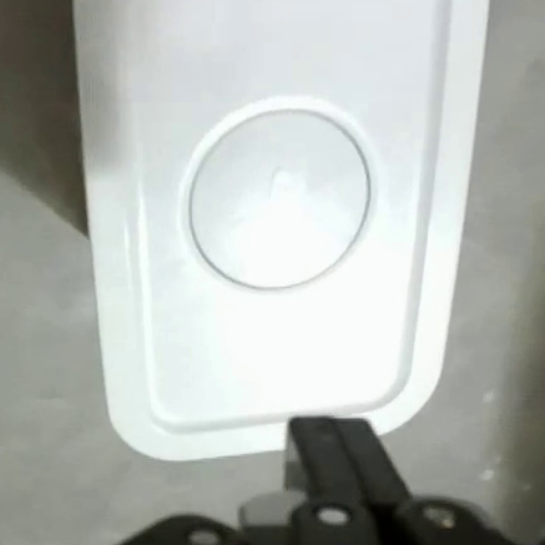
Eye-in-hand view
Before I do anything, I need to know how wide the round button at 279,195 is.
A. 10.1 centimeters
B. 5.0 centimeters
B

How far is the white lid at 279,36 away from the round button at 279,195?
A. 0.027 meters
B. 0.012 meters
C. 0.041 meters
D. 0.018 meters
C

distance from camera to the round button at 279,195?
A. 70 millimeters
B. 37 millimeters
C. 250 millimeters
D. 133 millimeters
C

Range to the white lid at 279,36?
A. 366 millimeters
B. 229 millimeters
B

